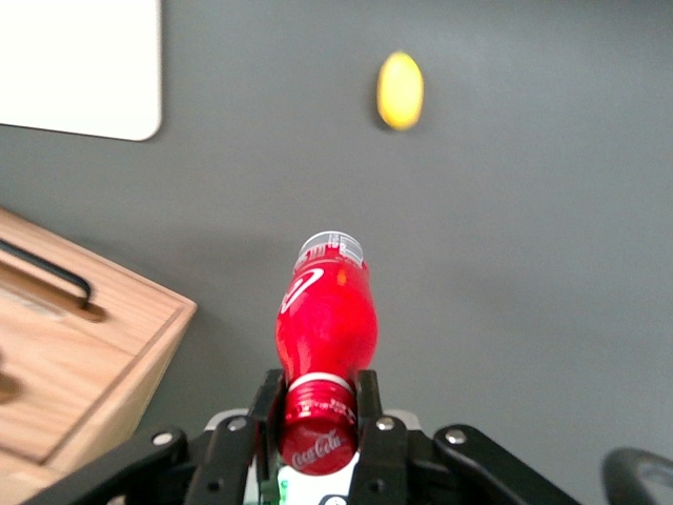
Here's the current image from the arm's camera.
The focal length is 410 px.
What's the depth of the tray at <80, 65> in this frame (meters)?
approximately 0.492 m

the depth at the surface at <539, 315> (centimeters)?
approximately 61.9 cm

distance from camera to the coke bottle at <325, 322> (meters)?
approximately 0.166 m

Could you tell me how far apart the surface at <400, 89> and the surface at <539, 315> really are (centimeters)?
approximately 39.9 cm

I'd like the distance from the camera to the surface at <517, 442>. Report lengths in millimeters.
approximately 687 mm

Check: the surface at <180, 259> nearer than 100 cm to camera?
yep

